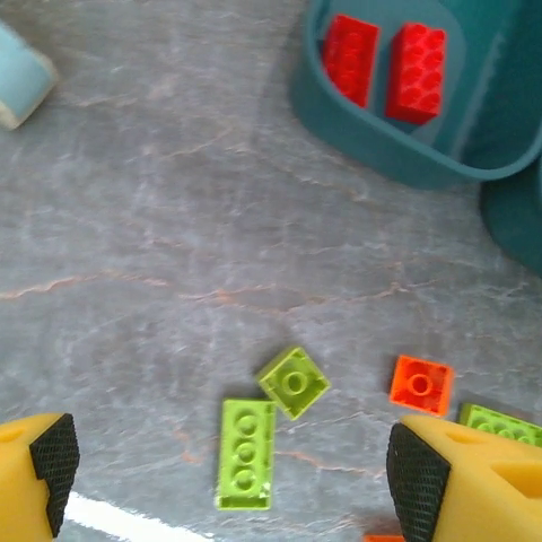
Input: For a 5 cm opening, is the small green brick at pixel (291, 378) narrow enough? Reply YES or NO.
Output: YES
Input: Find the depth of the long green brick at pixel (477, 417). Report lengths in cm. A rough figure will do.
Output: 30 cm
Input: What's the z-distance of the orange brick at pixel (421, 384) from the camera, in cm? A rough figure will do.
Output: 29 cm
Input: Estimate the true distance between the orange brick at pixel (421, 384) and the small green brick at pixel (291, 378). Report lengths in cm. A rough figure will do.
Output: 9 cm
